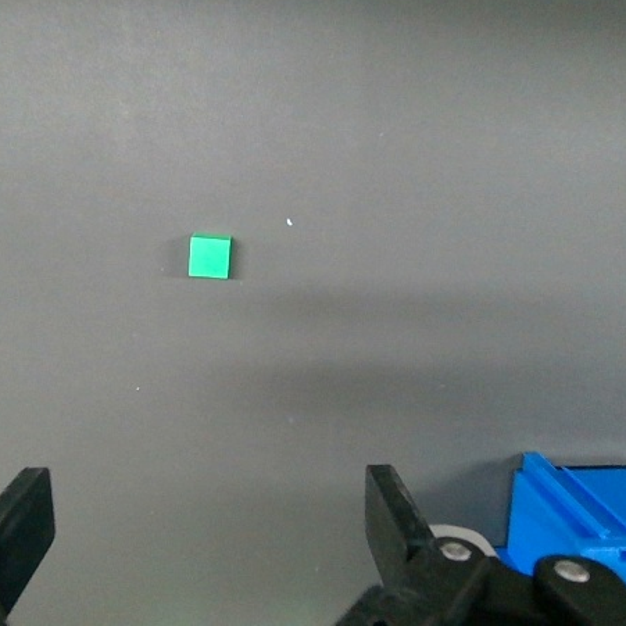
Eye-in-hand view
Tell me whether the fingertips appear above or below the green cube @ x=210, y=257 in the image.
The fingertips appear below the green cube @ x=210, y=257 in the image.
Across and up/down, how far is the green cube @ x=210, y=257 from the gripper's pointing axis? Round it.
You'd move 1in left and 3in up.
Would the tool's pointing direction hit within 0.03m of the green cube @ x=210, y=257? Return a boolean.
false
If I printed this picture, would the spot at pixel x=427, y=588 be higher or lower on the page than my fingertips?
In the picture, the spot at pixel x=427, y=588 appears lower than the fingertips.
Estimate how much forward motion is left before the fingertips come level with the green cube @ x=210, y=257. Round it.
Around 13in forward.
